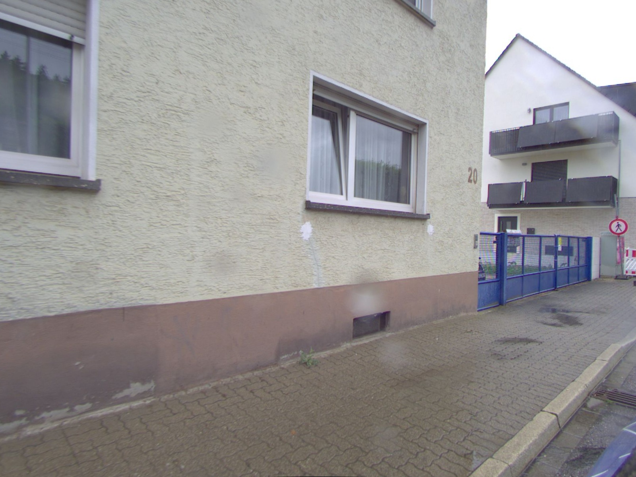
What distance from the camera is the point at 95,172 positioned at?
2873 millimetres

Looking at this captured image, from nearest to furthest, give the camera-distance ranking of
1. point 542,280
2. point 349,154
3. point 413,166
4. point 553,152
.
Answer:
point 349,154 → point 413,166 → point 542,280 → point 553,152

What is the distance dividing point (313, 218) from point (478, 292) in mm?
4448

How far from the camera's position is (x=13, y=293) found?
8.30ft

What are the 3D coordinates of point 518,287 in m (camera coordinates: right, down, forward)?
(4.58, 1.06, 9.01)

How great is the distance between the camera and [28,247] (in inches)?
102

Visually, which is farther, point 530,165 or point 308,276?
point 530,165

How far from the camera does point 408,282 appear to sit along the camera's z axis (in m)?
5.71

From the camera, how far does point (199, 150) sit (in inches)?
135

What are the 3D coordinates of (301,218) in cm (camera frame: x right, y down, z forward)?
(-18, -21, 425)

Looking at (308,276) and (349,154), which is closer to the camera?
(308,276)

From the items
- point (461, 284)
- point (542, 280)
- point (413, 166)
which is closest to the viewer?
point (413, 166)

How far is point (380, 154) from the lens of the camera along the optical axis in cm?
605

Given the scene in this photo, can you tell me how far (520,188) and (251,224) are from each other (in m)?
20.6

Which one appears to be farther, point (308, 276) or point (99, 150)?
point (308, 276)

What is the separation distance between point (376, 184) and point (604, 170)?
1908 cm

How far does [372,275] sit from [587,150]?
66.6 ft

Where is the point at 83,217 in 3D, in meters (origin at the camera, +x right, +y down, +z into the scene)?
(-1.67, -0.14, 2.81)

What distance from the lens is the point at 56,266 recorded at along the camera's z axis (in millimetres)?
2688

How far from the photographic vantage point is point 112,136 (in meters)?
2.94

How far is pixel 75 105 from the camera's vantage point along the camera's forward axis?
2.88 meters

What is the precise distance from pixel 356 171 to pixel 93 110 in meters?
3.57

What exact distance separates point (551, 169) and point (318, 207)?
21.3 m
